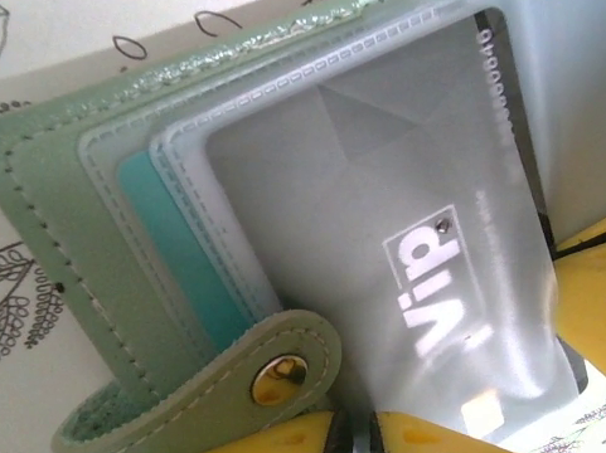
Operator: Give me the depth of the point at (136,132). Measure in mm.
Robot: Approx. 71mm
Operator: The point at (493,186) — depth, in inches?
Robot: Approx. 3in
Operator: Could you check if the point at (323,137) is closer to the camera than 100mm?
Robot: Yes
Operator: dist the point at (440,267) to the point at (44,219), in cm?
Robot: Approx. 6cm
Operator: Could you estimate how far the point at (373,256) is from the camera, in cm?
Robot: Approx. 8cm
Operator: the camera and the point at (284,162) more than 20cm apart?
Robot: No
